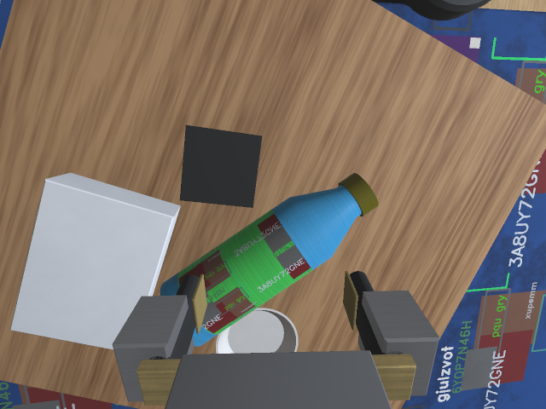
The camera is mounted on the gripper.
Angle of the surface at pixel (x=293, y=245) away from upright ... 76 deg
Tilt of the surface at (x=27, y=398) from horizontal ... 0 deg
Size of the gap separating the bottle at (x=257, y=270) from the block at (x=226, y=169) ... 1.4 cm
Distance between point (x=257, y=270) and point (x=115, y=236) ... 9.4 cm
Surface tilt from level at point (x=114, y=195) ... 89 deg
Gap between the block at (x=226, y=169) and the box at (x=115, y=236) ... 1.5 cm
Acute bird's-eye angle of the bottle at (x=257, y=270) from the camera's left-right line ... 33 deg
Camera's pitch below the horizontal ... 75 deg
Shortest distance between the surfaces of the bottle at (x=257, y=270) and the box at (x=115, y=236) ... 0.5 cm
